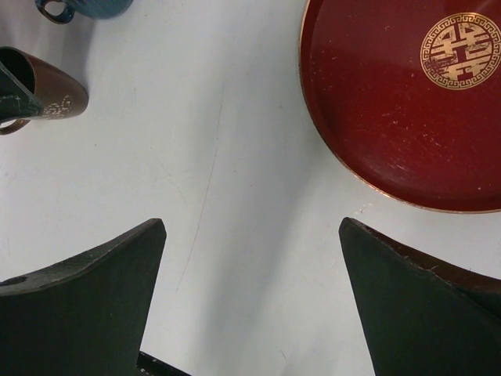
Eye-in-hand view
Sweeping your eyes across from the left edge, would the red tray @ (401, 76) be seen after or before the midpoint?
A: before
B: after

B

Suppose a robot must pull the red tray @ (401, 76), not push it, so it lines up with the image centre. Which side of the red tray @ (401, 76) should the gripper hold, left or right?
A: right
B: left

B

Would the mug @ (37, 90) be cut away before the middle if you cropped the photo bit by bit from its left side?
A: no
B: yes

B

